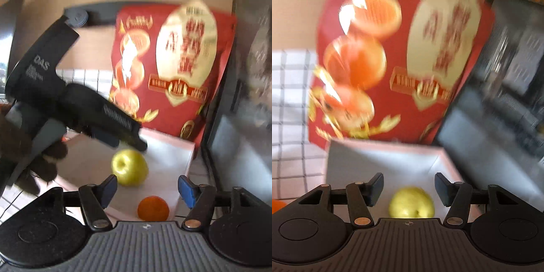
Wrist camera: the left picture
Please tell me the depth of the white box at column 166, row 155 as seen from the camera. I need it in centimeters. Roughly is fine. 32 cm
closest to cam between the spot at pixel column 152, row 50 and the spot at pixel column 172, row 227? the spot at pixel column 172, row 227
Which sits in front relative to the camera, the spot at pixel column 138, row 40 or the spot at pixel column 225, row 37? the spot at pixel column 225, row 37
